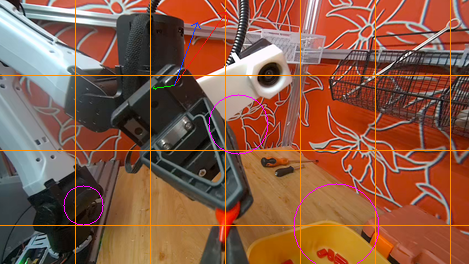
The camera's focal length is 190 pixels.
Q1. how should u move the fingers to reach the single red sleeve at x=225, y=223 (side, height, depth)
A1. About 0.0 cm to the left, 0.7 cm up and 0.1 cm forward.

